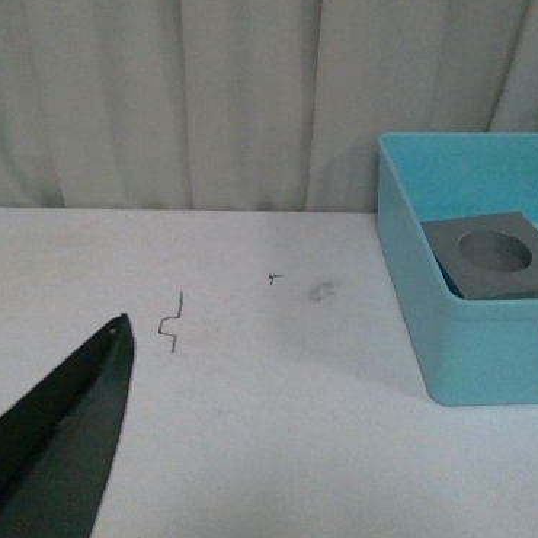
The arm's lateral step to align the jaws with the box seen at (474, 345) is 11.6 cm right.
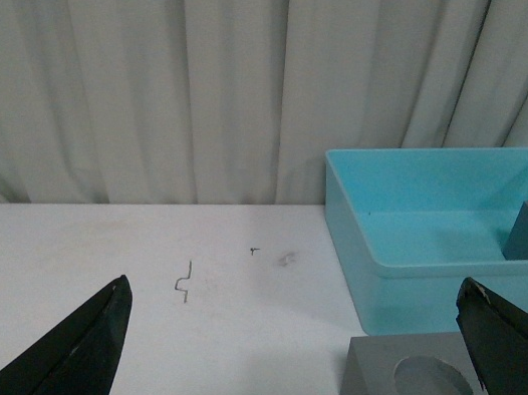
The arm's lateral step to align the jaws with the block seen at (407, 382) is 10.0 cm right.
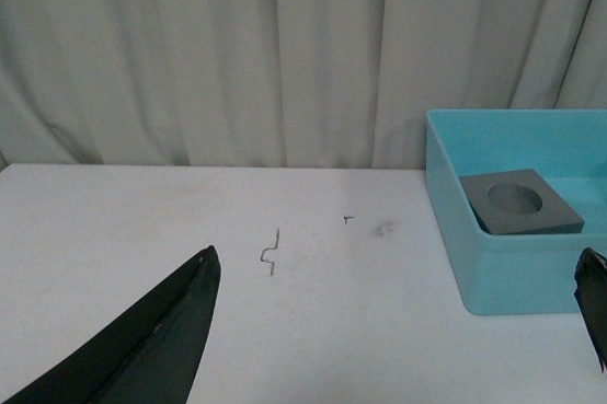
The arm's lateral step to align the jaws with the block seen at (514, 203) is 15.2 cm right.
